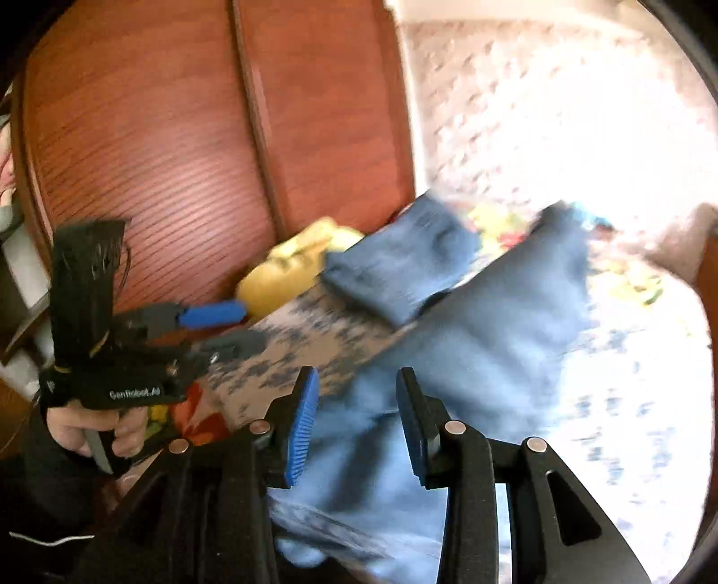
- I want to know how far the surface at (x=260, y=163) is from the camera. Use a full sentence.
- From the lens, the surface at (x=260, y=163) is about 0.664 m away.
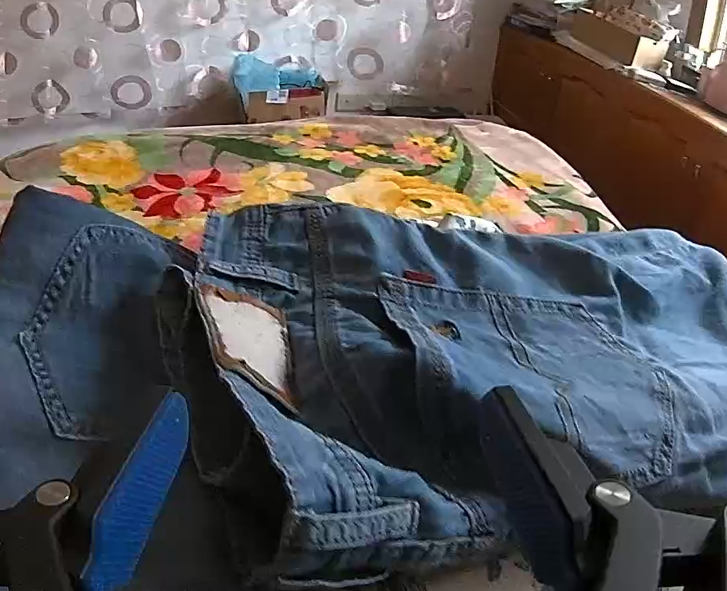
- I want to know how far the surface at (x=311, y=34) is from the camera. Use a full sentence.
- From the lens, the surface at (x=311, y=34) is about 1.658 m away.
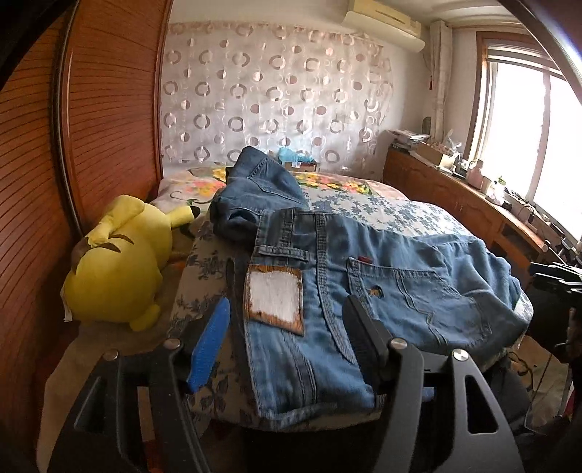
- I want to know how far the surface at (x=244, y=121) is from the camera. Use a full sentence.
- From the lens, the surface at (x=244, y=121) is about 1.715 m away.
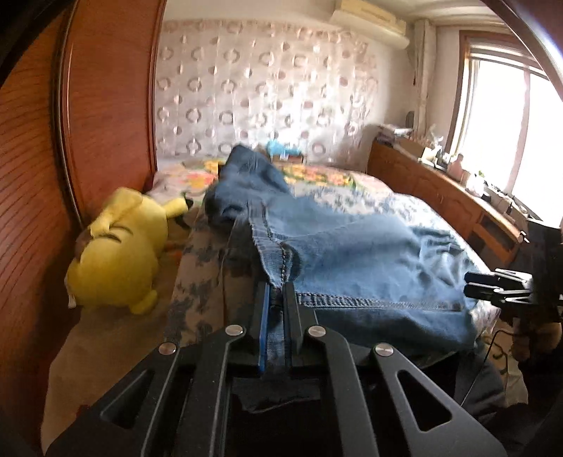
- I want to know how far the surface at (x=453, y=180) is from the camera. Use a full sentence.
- From the lens, the surface at (x=453, y=180) is about 1.257 m away.
